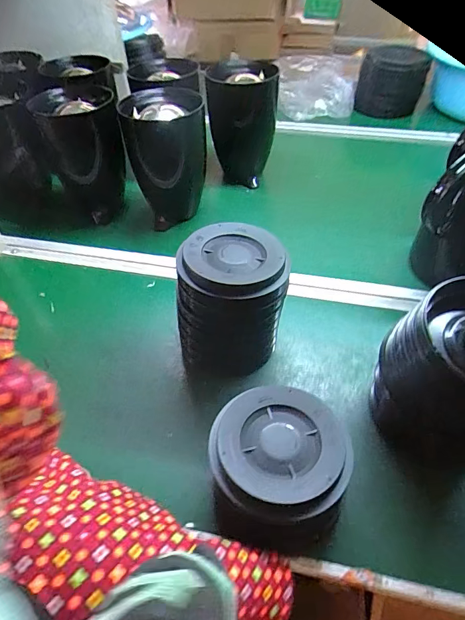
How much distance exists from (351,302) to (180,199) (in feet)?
1.189

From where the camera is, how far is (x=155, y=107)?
59.1 cm

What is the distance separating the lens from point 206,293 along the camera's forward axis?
388mm

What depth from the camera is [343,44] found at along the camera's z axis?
224.6 centimetres

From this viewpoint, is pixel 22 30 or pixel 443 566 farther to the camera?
pixel 22 30

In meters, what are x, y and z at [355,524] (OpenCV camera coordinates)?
(0.119, 0.209, 0.380)

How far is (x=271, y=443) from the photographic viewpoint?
13.36 inches

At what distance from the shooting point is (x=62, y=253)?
641 mm

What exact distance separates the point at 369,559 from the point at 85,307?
0.464m

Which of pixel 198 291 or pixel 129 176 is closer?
pixel 198 291

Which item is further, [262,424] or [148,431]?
[148,431]

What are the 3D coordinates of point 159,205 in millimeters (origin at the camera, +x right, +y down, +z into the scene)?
(-135, -195, 727)

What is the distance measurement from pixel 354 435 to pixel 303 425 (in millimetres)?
110

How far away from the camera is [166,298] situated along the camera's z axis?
570 millimetres

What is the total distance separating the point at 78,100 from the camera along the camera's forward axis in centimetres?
62.4

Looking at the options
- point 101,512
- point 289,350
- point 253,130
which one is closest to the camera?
point 101,512

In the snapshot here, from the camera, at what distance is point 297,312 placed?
21.65 inches

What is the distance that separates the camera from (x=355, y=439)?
42.7 centimetres

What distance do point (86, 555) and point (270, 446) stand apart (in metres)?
0.160

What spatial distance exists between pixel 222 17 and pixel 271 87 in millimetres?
1077

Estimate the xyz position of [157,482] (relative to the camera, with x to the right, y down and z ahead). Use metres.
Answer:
(-0.077, 0.178, 0.405)

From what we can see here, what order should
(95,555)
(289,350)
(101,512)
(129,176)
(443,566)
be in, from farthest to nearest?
(129,176), (289,350), (443,566), (101,512), (95,555)

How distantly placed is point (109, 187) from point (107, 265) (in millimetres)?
178
